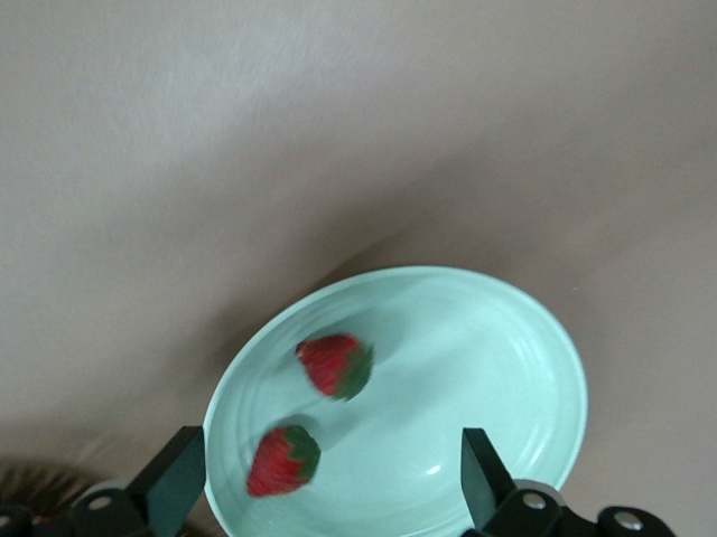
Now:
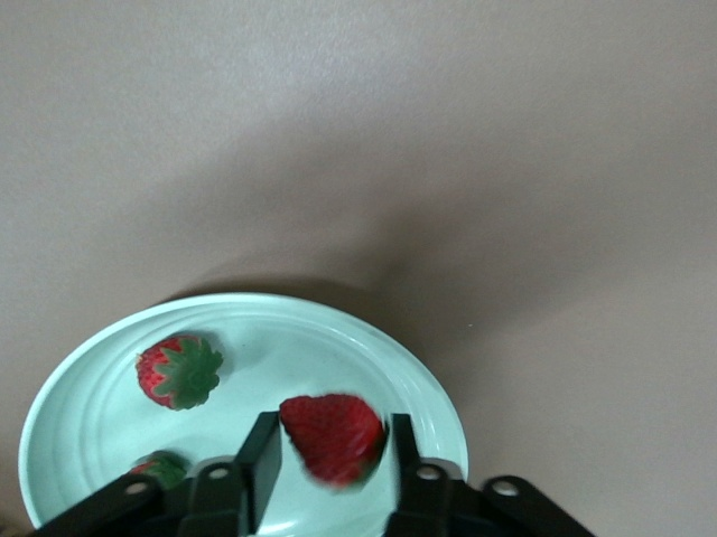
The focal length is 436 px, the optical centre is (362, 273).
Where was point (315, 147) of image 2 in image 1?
[455, 138]
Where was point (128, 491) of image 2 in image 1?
on the gripper
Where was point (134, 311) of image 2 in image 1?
[288, 297]
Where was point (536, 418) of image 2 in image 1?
[625, 370]
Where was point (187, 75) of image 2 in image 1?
[351, 80]
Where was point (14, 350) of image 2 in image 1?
[174, 342]
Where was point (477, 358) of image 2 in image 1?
[579, 319]
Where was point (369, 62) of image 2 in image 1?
[502, 63]
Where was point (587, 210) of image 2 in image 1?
[671, 182]
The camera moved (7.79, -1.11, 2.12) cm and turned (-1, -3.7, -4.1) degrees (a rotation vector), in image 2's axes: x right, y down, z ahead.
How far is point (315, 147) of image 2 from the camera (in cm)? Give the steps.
In image 1: (455, 138)
Lens distortion: small
With the camera's turn undone = (455, 138) rotated by (1, 3.7, 4.1) degrees = (495, 135)
Shift in x = 495 − 315 = 180 px
Pixels from centre = 495 − 362 = 133 px
Depth = (focal length × move right − pixels from centre × move ahead) / shift = (436 × 7.79 − 133 × 2.12) / 180 = (3396.44 − 281.96) / 180 = 3114.48 / 180 = 17.3 cm
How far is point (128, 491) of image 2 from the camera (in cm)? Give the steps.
In image 1: it moves with the camera, so can't triangulate
Depth by eye ≈ 10.5 cm
